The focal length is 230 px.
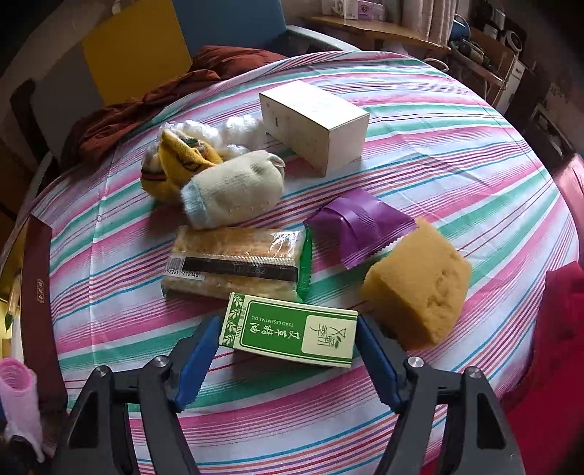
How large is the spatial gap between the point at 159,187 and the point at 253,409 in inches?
7.49

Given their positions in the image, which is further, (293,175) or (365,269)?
(293,175)

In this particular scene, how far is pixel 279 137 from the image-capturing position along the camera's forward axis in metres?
0.215

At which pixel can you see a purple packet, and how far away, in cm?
[360,227], 13.7 cm

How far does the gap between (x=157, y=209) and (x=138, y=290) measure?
84mm

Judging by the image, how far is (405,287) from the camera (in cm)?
11.4

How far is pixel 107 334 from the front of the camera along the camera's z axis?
0.151 m

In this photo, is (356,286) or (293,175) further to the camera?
(293,175)

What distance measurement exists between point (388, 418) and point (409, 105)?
15.12 inches

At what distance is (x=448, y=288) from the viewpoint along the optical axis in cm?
11.1

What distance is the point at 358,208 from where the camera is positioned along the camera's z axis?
142mm

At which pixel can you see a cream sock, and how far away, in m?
(234, 188), 0.152 m

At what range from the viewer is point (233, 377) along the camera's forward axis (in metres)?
0.136

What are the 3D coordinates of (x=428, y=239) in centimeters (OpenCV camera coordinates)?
(9.3, -1.0, 12.7)

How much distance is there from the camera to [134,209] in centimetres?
20.5

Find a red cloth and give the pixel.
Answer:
(558, 329)

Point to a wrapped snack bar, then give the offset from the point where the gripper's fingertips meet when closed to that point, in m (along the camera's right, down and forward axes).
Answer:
(237, 261), offset (-0.034, -0.032, 0.020)

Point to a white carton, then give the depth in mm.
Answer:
[316, 122], 163 mm

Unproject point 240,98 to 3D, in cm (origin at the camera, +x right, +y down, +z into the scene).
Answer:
(-6.9, -23.4, 27.2)

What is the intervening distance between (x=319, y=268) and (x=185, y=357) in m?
0.111

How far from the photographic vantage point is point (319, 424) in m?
0.119

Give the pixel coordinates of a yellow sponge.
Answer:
(418, 283)
